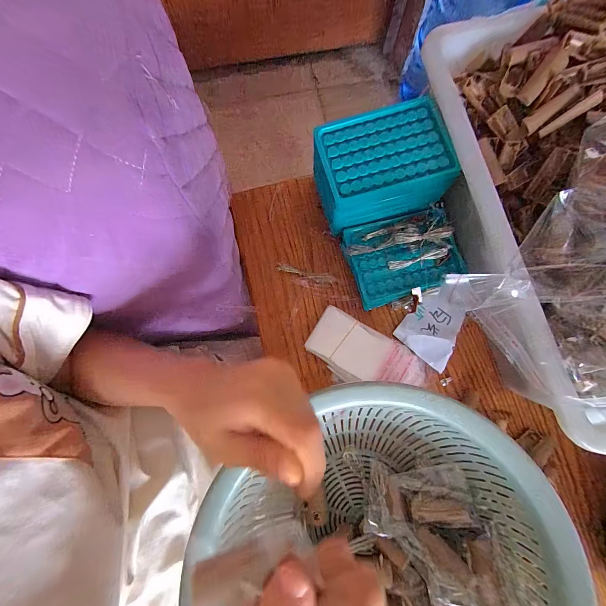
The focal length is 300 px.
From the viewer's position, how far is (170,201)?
0.658 ft

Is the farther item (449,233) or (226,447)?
(449,233)

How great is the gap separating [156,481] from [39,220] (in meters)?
0.24

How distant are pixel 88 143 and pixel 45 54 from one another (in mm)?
55

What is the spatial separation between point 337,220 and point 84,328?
26.8cm

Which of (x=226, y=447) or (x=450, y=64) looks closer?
(x=226, y=447)

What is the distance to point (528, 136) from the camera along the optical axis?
30.0 cm

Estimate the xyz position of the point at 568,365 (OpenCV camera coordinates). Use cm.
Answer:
(20.4, 4.8, 23.2)

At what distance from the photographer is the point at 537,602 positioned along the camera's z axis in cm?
23.6

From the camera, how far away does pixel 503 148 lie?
30.2 centimetres

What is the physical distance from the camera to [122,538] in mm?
253

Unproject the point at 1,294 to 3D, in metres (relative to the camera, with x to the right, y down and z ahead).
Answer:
(-0.211, -0.006, 0.212)

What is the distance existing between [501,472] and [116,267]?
347 millimetres

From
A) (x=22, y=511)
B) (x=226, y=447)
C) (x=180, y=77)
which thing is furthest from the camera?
(x=180, y=77)

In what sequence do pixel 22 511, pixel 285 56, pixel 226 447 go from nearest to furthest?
pixel 226 447, pixel 22 511, pixel 285 56

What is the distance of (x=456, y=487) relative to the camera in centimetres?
28.7

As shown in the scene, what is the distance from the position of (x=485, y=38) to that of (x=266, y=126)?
865 millimetres

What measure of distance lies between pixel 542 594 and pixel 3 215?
45.8 cm

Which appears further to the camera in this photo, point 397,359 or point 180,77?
point 397,359

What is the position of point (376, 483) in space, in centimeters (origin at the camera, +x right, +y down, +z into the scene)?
(7.6, 18.8, 31.5)

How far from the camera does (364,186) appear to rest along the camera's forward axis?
0.31m

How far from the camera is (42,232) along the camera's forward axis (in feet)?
0.62

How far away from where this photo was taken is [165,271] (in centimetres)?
25.5
